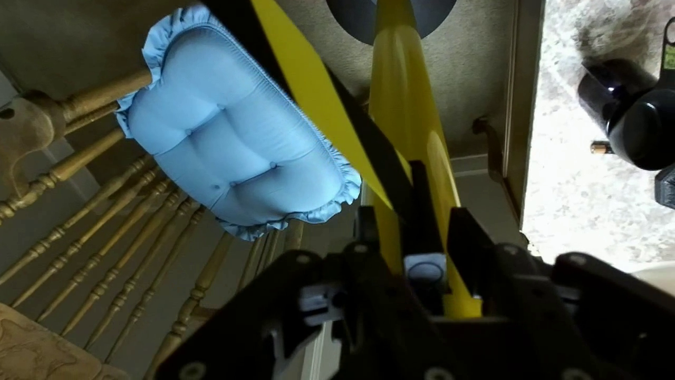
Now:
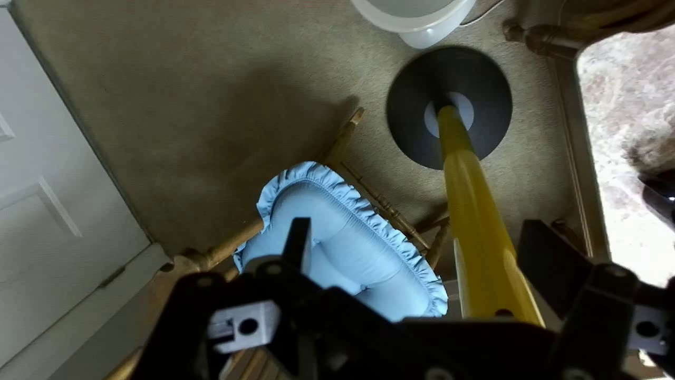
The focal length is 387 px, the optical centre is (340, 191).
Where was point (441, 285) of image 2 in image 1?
[355, 169]
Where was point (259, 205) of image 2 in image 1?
[146, 51]
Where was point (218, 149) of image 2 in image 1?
out of view
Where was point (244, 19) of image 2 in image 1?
out of view
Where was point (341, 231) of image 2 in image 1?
[250, 97]
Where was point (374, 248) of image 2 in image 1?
[287, 121]
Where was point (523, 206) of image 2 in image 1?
[452, 98]
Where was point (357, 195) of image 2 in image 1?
hidden
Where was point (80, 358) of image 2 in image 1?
out of view
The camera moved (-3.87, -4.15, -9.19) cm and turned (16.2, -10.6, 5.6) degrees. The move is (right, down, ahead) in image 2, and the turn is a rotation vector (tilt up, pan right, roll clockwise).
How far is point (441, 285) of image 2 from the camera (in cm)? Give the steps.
In image 1: (355, 169)
Lens distortion: small
With the camera's turn undone = (355, 169) rotated by (-16.2, 10.6, -5.6) degrees = (433, 276)
Disparity in y = 276 - 285 = -9 px, too small to triangulate
Depth: about 84.6 cm
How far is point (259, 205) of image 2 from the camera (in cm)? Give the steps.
In image 1: (146, 51)
Lens distortion: small
With the camera's turn undone = (146, 51) rotated by (-16.2, 10.6, -5.6) degrees = (230, 185)
Disparity in x = 230 - 259 = -29 px
Pixels from centre = 230 - 340 = -110 px
Depth = (focal length * move right - pixels from centre * move ahead) / disparity = (387 * (-3.87) - (-110) * (-9.19)) / (-29) = (-1497.69 - 1010.9) / (-29) = -2508.59 / (-29) = 86.5 cm
